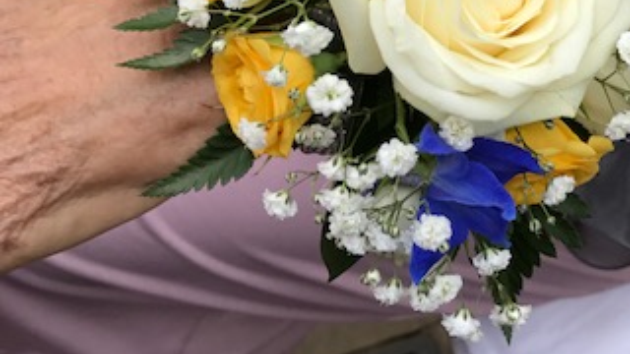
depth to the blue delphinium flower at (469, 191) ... 0.437 meters
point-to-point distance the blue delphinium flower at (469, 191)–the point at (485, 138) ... 0.015 meters
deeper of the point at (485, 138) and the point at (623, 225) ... the point at (623, 225)
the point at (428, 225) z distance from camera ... 0.437 meters
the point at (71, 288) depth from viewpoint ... 0.615 meters
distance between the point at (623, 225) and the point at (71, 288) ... 0.208 meters
